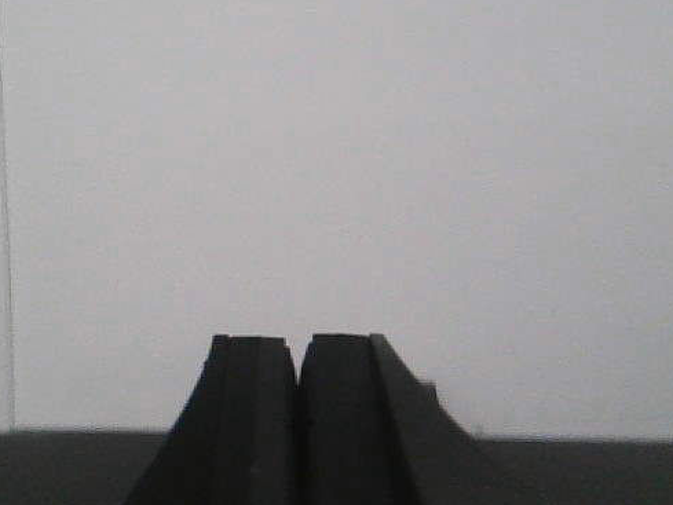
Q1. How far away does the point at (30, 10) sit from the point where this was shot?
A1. about 84.8 cm

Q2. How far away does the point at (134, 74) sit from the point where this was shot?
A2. about 86.0 cm

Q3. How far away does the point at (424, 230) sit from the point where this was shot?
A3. about 88.7 cm

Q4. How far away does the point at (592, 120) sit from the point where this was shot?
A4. about 86.5 cm

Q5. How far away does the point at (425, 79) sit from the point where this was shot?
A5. about 85.8 cm

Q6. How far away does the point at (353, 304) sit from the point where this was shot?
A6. about 90.2 cm

